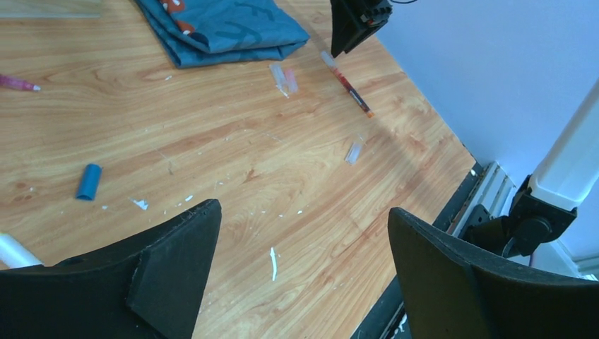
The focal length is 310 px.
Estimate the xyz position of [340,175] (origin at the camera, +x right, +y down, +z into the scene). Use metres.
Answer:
(0.050, 0.004, 0.425)

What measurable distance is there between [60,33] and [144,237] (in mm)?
334

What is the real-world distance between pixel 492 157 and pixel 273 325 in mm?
677

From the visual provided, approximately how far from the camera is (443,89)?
737 mm

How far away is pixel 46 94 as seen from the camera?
0.897ft

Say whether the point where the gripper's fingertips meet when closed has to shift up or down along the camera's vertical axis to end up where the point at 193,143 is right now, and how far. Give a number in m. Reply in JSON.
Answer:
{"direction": "up", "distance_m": 0.050}

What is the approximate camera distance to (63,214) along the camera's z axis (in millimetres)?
239

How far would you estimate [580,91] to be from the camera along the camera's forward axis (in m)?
0.581

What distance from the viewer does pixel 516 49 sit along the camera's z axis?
0.619 m

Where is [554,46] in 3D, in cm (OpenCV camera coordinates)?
(48.1, -24.2, 58.1)

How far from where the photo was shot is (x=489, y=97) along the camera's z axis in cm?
68.3

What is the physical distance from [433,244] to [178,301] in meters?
0.086

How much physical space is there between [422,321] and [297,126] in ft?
1.134

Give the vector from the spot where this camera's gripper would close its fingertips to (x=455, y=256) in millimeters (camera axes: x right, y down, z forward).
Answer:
(43, 5, -65)

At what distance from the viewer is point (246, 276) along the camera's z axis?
291 millimetres

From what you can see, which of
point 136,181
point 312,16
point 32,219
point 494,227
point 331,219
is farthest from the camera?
point 312,16

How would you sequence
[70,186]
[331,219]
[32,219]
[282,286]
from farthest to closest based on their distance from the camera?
[331,219] > [282,286] > [70,186] > [32,219]

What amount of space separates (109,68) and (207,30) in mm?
115

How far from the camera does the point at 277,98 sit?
0.432m

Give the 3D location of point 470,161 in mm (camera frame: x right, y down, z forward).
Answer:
(359, -25, 659)

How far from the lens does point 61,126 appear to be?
10.54 inches

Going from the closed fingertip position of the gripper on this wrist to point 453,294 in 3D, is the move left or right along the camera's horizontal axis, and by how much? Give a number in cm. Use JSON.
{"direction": "right", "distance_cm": 4.1}

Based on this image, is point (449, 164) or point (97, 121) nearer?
point (97, 121)

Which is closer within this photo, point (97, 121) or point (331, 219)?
point (97, 121)

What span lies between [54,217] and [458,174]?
2.049ft

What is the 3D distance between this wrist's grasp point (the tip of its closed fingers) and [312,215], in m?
0.220

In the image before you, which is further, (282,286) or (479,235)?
(479,235)
